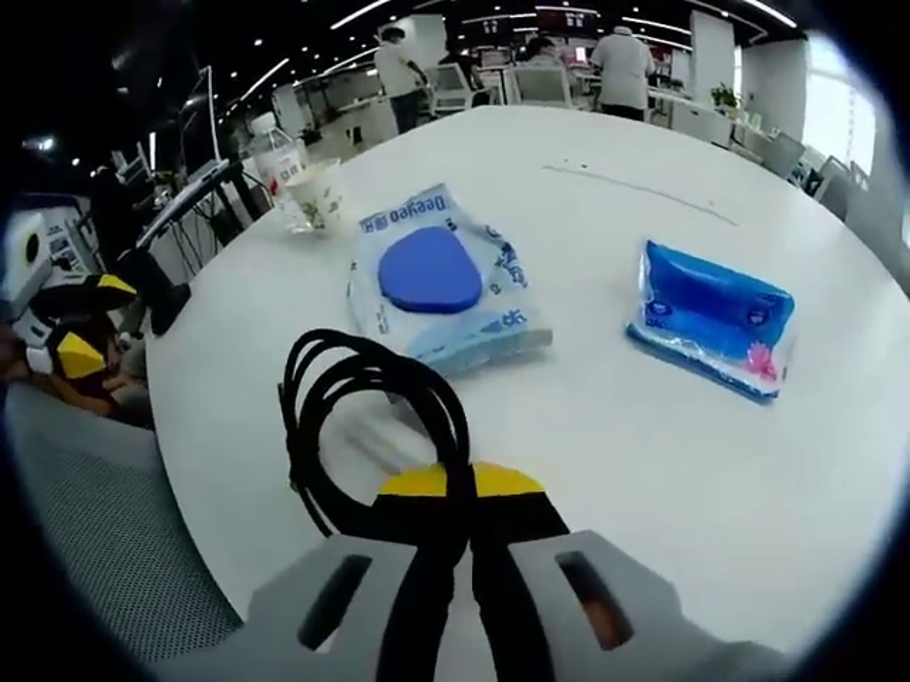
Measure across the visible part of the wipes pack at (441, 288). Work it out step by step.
Actual size ≈ 12.9 cm
Edges: (359, 326), (515, 254)
Size in pixels = √((515 - 359)² + (326 - 254)²) = 172 px
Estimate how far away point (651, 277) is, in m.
0.17
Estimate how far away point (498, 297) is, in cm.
20.5
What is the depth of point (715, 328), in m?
0.15
